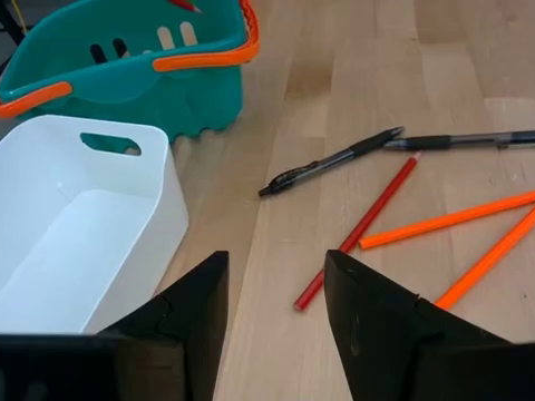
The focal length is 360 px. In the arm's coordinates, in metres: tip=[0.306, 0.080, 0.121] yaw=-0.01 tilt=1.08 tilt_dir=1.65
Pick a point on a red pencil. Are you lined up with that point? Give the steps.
Red pencil: at (311, 291)
Where the gripper would land if lowered straight down: (301, 388)
Gap right in the image ≈ 0.013 m
Gap up in the image ≈ 0.058 m
Image right, in the arm's axes = (cos(yaw), sin(yaw)) = (cos(-0.01), sin(-0.01)) = (1.000, -0.010)
Image up, in the arm's axes = (-sin(yaw), cos(yaw)) = (0.010, 1.000)
Move = gap right · image right + gap up · image up = 0.013 · (1.000, -0.010) + 0.058 · (0.010, 1.000) = (0.014, 0.058) m
New position = tip + move = (0.306, 0.080) + (0.014, 0.058) = (0.320, 0.138) m
Length of the move = √(0.014² + 0.058²) = 0.060 m
Lined up (within 0.02 m)? 0.060 ≥ 0.02, so no
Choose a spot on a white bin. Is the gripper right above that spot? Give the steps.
White bin: at (36, 252)
Where the gripper would land if lowered straight down: (301, 388)
Gap right in the image ≈ -0.205 m
Gap up in the image ≈ 0.108 m
Image right, in the arm's axes = (cos(yaw), sin(yaw)) = (cos(-0.01), sin(-0.01)) = (1.000, -0.010)
Image up, in the arm's axes = (-sin(yaw), cos(yaw)) = (0.010, 1.000)
Move = gap right · image right + gap up · image up = -0.205 · (1.000, -0.010) + 0.108 · (0.010, 1.000) = (-0.204, 0.110) m
New position = tip + move = (0.306, 0.080) + (-0.204, 0.110) = (0.102, 0.190) m
Length of the move = √((-0.204)² + 0.110²) = 0.232 m
Lined up (within 0.02 m)? 0.232 ≥ 0.02, so no
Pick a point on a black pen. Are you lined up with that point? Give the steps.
Black pen: at (293, 176)
Where the gripper would land if lowered straight down: (301, 388)
Gap right in the image ≈ 0.010 m (measured in the arm's xy plane; from this camera angle, the point appears left of the landing spot)
Gap up in the image ≈ 0.159 m
Image right, in the arm's axes = (cos(yaw), sin(yaw)) = (cos(-0.01), sin(-0.01)) = (1.000, -0.010)
Image up, in the arm's axes = (-sin(yaw), cos(yaw)) = (0.010, 1.000)
Move = gap right · image right + gap up · image up = 0.010 · (1.000, -0.010) + 0.159 · (0.010, 1.000) = (0.012, 0.159) m
New position = tip + move = (0.306, 0.080) + (0.012, 0.159) = (0.318, 0.239) m
Length of the move = √(0.012² + 0.159²) = 0.159 m
Lined up (within 0.02 m)? 0.159 ≥ 0.02, so no
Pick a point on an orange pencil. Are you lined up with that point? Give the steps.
Orange pencil: at (484, 265)
Where the gripper would land if lowered straight down: (301, 388)
Gap right in the image ≈ 0.126 m
Gap up in the image ≈ 0.067 m
Image right, in the arm's axes = (cos(yaw), sin(yaw)) = (cos(-0.01), sin(-0.01)) = (1.000, -0.010)
Image up, in the arm's axes = (-sin(yaw), cos(yaw)) = (0.010, 1.000)
Move = gap right · image right + gap up · image up = 0.126 · (1.000, -0.010) + 0.067 · (0.010, 1.000) = (0.127, 0.066) m
New position = tip + move = (0.306, 0.080) + (0.127, 0.066) = (0.433, 0.146) m
Length of the move = √(0.127² + 0.066²) = 0.143 m
Lined up (within 0.02 m)? 0.143 ≥ 0.02, so no
